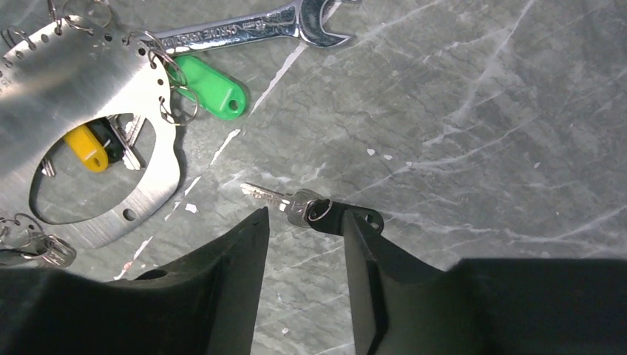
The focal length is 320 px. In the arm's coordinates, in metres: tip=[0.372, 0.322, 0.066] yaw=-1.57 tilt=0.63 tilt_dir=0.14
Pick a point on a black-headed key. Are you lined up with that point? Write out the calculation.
Black-headed key: pixel (296, 203)
Spot straight below the gripper: (318, 185)
Error right in the image ~ -0.015 m
Error up in the image ~ -0.013 m
Image right, in the arm's axes = (cos(yaw), sin(yaw)) = (cos(-1.57), sin(-1.57)) = (0.001, -1.000)
Image up, in the arm's axes = (-sin(yaw), cos(yaw)) = (1.000, 0.001)
Move = error right * image right + error up * image up = -0.015 * (0.001, -1.000) + (-0.013) * (1.000, 0.001) = (-0.013, 0.015) m
Target = tip + move = (0.372, 0.322) + (-0.013, 0.015) = (0.359, 0.337) m
Length of the move = sqrt((-0.013)**2 + 0.015**2) = 0.01985 m
Lined up (within 0.02 m)? 0.01985 < 0.02, so yes
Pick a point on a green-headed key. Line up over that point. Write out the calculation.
Green-headed key: pixel (215, 89)
Spot straight below the gripper: (318, 185)
Error right in the image ~ -0.059 m
Error up in the image ~ 0.058 m
Image right, in the arm's axes = (cos(yaw), sin(yaw)) = (cos(-1.57), sin(-1.57)) = (0.001, -1.000)
Image up, in the arm's axes = (-sin(yaw), cos(yaw)) = (1.000, 0.001)
Move = error right * image right + error up * image up = -0.059 * (0.001, -1.000) + 0.058 * (1.000, 0.001) = (0.058, 0.059) m
Target = tip + move = (0.372, 0.322) + (0.058, 0.059) = (0.430, 0.381) m
Length of the move = sqrt(0.058**2 + 0.059**2) = 0.083 m
Already lined up (within 0.02 m)? 0.083 >= 0.02, so no
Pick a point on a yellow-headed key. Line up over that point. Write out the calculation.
Yellow-headed key: pixel (84, 148)
Spot straight below the gripper: (318, 185)
Error right in the image ~ -0.147 m
Error up in the image ~ 0.023 m
Image right, in the arm's axes = (cos(yaw), sin(yaw)) = (cos(-1.57), sin(-1.57)) = (0.001, -1.000)
Image up, in the arm's axes = (-sin(yaw), cos(yaw)) = (1.000, 0.001)
Move = error right * image right + error up * image up = -0.147 * (0.001, -1.000) + 0.023 * (1.000, 0.001) = (0.023, 0.147) m
Target = tip + move = (0.372, 0.322) + (0.023, 0.147) = (0.395, 0.469) m
Length of the move = sqrt(0.023**2 + 0.147**2) = 0.149 m
Already lined up (within 0.02 m)? 0.149 >= 0.02, so no
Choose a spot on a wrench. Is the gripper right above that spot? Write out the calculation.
Wrench: pixel (245, 33)
Spot straight below the gripper: (318, 185)
Error right in the image ~ -0.040 m
Error up in the image ~ 0.087 m
Image right, in the arm's axes = (cos(yaw), sin(yaw)) = (cos(-1.57), sin(-1.57)) = (0.001, -1.000)
Image up, in the arm's axes = (-sin(yaw), cos(yaw)) = (1.000, 0.001)
Move = error right * image right + error up * image up = -0.040 * (0.001, -1.000) + 0.087 * (1.000, 0.001) = (0.087, 0.040) m
Target = tip + move = (0.372, 0.322) + (0.087, 0.040) = (0.459, 0.362) m
Length of the move = sqrt(0.087**2 + 0.040**2) = 0.096 m
Lined up (within 0.02 m)? 0.096 >= 0.02, so no
